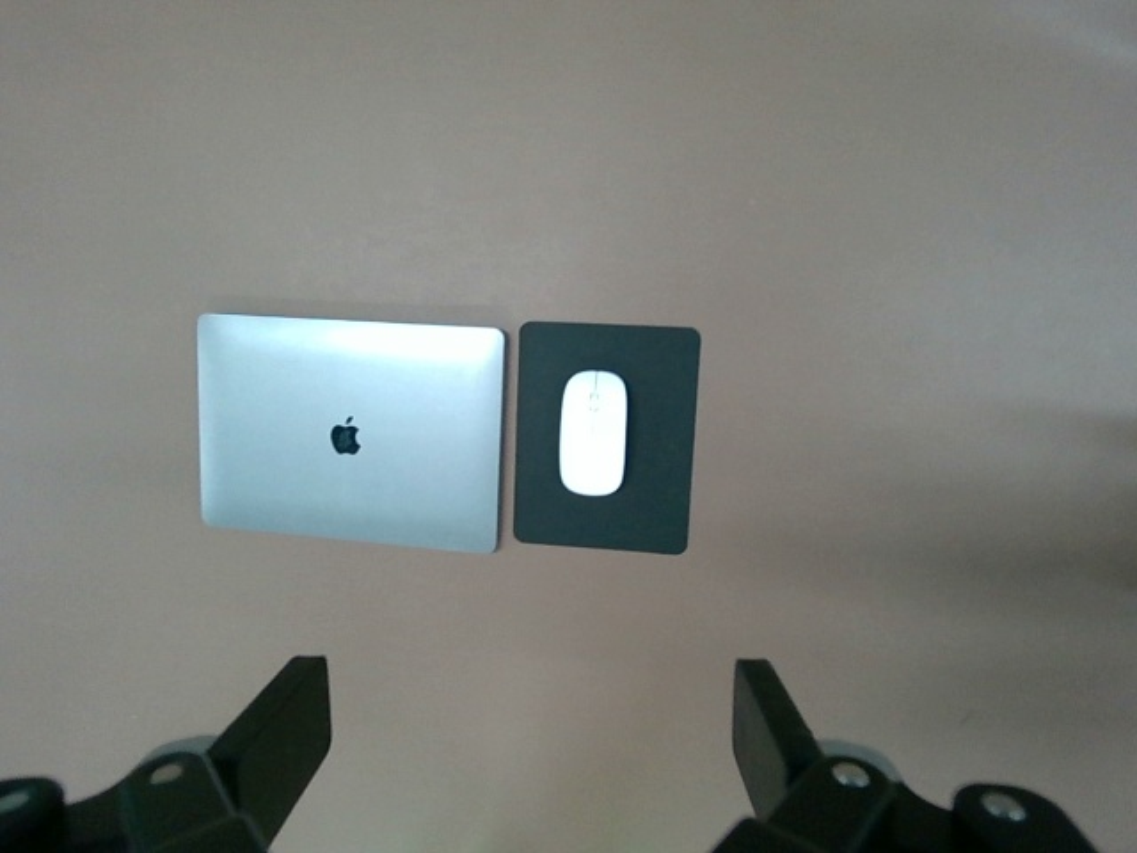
Guess the length of the mouse at 594,404. -> Around 11.5 cm long.
How much distance separates the camera from the laptop at 349,427? -> That's 65.5 cm.
Planning a pinch grasp on the mouse at 594,404: how wide is it? -> About 6.0 cm.
Tell me how wide the laptop at 349,427 is. -> My estimate is 21.1 cm.
